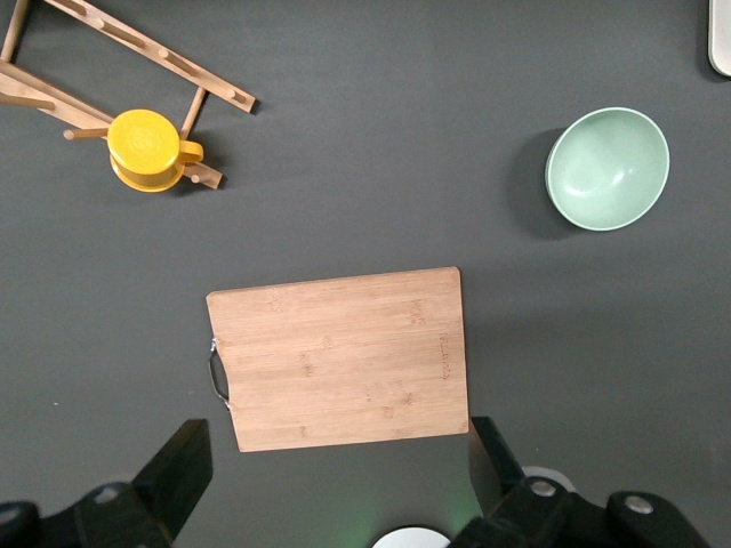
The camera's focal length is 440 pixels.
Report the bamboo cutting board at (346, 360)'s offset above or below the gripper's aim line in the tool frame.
down by 0.085 m
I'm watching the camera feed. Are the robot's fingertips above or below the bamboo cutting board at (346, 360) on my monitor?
below
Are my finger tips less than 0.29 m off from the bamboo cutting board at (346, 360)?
nope
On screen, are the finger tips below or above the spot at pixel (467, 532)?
above
